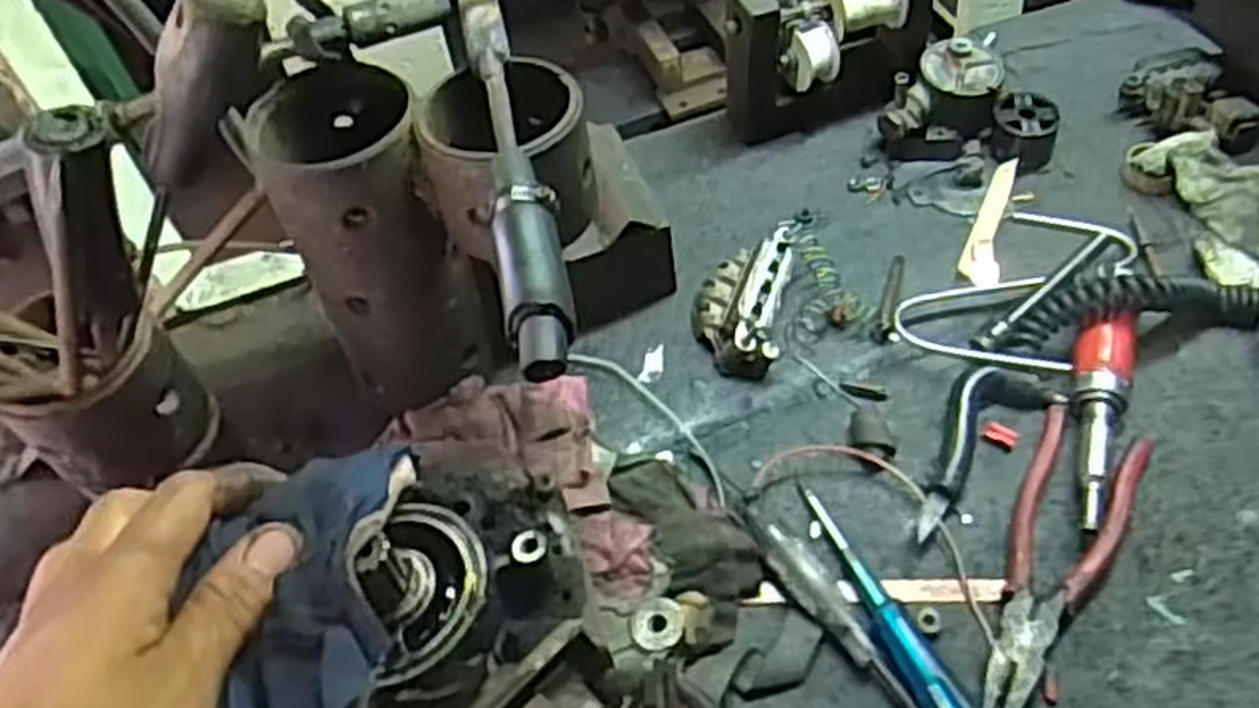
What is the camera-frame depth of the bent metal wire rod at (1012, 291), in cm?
72.5
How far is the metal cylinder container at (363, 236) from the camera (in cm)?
62.6
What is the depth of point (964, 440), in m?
0.642
